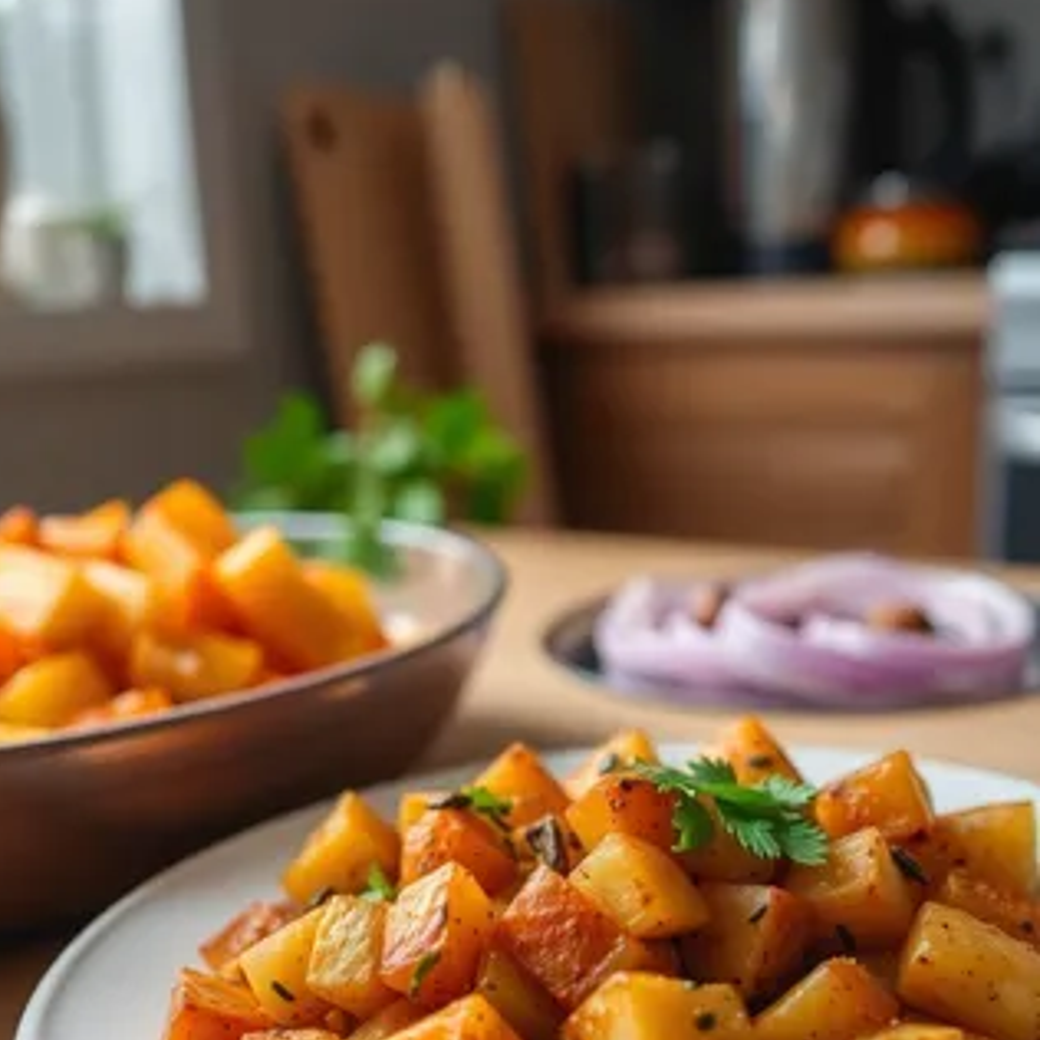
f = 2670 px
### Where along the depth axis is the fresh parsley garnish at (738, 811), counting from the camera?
about 413 millimetres

